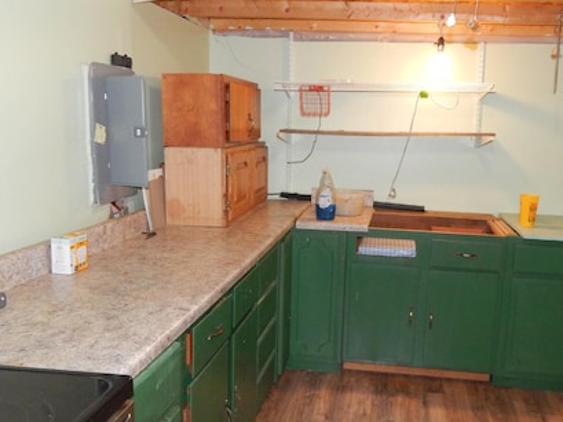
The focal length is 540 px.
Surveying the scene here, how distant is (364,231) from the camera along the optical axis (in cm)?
300

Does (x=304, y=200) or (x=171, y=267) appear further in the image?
(x=304, y=200)

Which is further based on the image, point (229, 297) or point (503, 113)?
point (503, 113)

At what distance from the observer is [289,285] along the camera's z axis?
301 cm

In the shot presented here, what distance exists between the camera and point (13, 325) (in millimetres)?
1416

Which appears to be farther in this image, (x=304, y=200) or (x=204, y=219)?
(x=304, y=200)

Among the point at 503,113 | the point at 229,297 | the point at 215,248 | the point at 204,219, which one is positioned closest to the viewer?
the point at 229,297

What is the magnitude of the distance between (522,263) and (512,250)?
0.28 feet

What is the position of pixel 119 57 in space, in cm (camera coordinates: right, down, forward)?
(-68, -65, 236)

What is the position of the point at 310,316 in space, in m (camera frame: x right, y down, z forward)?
(0.17, 0.62, 3.12)

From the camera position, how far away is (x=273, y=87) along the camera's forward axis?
3586 mm

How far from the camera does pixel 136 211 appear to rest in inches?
99.9

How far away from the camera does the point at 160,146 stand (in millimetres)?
2869

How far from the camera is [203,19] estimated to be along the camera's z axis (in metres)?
3.36

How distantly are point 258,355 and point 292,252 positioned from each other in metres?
0.82

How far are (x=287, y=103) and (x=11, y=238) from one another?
2.17 m

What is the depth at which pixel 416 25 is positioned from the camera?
3.17m

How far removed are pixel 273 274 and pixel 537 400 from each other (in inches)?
64.8

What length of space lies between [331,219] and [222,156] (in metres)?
0.84

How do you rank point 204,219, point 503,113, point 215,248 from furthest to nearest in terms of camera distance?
point 503,113 → point 204,219 → point 215,248

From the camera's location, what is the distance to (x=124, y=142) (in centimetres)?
224

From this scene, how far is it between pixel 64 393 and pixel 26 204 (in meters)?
0.99

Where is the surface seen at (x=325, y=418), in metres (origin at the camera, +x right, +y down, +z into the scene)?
(0.22, 1.04, 2.67)
